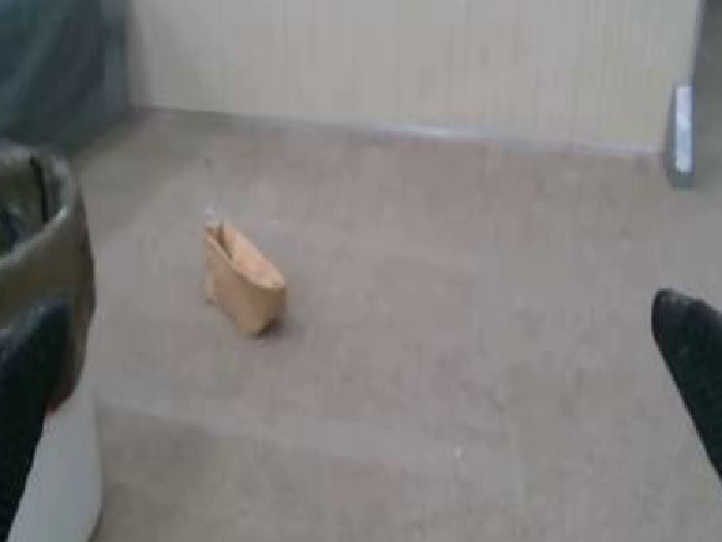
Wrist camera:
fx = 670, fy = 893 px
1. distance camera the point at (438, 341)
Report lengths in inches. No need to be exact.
37
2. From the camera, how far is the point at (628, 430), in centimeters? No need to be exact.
81
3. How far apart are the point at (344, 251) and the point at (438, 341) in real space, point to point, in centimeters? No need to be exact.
26
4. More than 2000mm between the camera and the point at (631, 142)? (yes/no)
no
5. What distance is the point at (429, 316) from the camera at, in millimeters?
996
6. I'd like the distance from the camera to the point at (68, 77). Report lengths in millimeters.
1423
